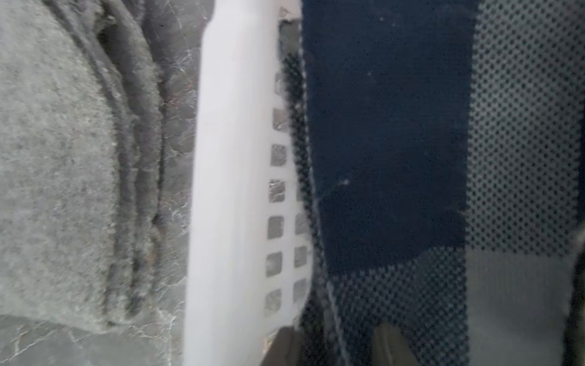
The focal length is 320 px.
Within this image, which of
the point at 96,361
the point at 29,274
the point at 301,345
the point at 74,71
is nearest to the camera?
the point at 301,345

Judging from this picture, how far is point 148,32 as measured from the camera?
9.12 inches

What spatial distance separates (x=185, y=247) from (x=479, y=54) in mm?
193

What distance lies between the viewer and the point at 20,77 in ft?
0.678

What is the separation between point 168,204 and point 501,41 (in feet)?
0.666

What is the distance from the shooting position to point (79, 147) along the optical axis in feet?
0.670

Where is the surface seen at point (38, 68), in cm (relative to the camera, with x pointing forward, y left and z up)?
(19.6, 14.2, 6.1)

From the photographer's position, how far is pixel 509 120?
10.3 centimetres

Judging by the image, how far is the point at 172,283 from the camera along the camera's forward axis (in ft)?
0.728

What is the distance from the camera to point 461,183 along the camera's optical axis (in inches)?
4.36

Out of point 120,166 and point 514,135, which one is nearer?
point 514,135

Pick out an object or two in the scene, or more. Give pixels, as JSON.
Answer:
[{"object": "navy-and-grey checked scarf", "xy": [389, 74]}]

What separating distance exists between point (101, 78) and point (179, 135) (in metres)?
0.051

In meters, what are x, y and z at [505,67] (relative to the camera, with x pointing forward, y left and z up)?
(0.101, -0.074, 0.037)

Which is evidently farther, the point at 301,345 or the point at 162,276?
the point at 162,276

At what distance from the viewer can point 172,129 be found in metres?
0.222

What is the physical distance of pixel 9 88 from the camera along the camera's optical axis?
214 mm

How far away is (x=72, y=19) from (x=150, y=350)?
0.190m
